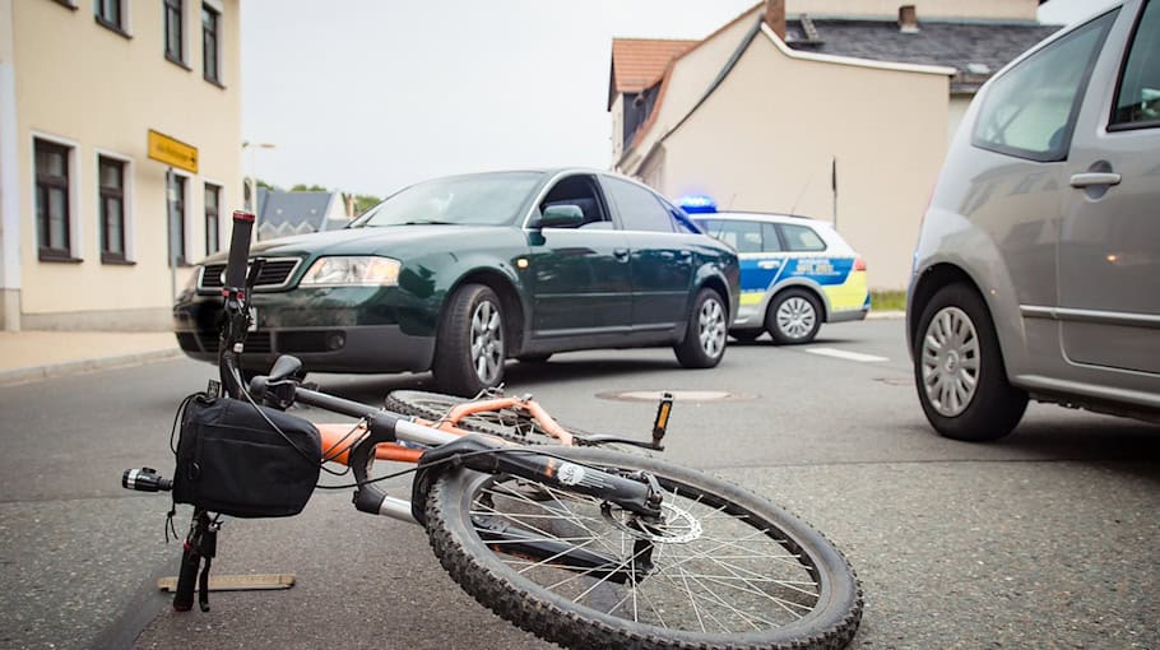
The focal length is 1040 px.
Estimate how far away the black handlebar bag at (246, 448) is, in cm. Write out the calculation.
Edges: (175, 456), (322, 456)
Real size ≈ 32.0 cm
Size in the image = 322 - 175 = 147 px
Distance = focal length · real size / size in the image = 1040 · 32.0 / 147 = 226.4 cm
